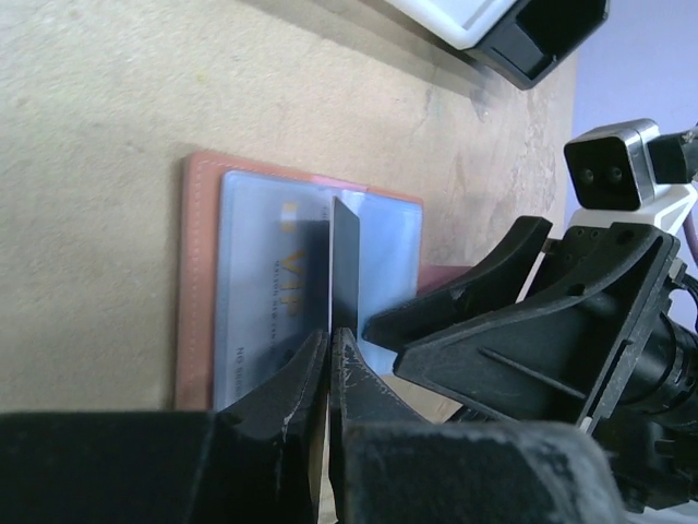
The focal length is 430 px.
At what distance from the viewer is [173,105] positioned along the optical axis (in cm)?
13.0

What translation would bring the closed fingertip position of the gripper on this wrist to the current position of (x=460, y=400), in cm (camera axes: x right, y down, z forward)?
(5.2, 3.1, 2.7)

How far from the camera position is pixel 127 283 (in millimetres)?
125

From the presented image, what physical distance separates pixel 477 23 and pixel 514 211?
0.239m

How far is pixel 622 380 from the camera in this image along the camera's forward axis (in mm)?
183

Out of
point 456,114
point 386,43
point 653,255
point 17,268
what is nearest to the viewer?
point 17,268

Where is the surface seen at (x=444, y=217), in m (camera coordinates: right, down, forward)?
(0.062, -0.033, 0.293)

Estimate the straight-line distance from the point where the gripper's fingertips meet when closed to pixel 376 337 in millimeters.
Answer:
67

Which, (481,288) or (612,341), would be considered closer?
(612,341)

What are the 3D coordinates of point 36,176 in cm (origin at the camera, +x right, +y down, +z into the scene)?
(-7.9, -2.2, 10.4)

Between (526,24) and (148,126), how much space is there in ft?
0.859

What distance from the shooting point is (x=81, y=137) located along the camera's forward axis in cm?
11.1

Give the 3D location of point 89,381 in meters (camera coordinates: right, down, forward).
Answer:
(-0.075, 0.033, 0.119)

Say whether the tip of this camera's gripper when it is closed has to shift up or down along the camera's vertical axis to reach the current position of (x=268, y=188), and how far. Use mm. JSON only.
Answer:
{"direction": "up", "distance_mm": 53}

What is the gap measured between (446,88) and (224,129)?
0.181 metres

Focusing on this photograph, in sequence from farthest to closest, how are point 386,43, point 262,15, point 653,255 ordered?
point 386,43 → point 653,255 → point 262,15

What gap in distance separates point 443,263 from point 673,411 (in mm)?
153

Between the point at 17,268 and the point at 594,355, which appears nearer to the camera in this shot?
the point at 17,268

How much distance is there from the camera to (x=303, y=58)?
0.566 feet

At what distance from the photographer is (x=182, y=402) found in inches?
5.45

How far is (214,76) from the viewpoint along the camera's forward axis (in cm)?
14.1

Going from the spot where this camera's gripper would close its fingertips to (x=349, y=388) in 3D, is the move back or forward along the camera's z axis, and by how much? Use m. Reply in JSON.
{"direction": "back", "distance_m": 0.059}

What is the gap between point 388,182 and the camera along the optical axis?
232 mm

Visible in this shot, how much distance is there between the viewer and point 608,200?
0.742 feet

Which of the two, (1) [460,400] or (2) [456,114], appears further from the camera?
(2) [456,114]

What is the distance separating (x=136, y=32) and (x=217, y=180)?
4.6 centimetres

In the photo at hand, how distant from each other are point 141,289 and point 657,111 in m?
0.661
